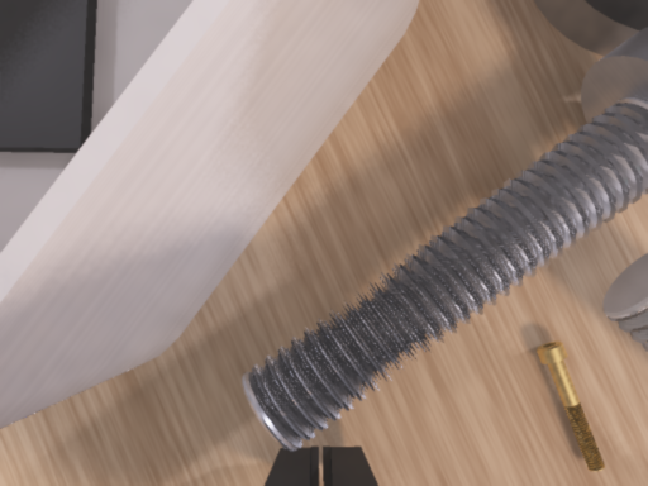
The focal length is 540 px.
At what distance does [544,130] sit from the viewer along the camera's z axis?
0.445 feet

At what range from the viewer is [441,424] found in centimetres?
13.2

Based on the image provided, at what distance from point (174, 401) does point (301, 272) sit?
45 mm

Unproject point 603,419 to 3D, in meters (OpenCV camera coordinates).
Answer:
(0.068, 0.043, 0.131)

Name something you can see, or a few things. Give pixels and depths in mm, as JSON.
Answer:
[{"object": "bolt", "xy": [571, 403], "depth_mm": 127}]

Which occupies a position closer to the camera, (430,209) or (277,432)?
(277,432)

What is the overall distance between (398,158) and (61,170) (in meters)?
0.084

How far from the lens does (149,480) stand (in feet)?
0.437

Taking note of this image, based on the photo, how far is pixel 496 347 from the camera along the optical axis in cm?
13.3

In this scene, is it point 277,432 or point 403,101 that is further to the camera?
point 403,101

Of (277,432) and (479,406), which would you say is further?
(479,406)

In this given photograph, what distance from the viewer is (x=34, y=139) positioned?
0.130 metres

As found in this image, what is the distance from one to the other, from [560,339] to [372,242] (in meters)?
0.052

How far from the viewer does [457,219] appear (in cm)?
11.7

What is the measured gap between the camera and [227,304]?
135 millimetres

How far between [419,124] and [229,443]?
92mm

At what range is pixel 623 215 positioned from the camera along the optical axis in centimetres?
13.4

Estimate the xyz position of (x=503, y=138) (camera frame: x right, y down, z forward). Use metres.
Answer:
(0.045, -0.026, 0.136)
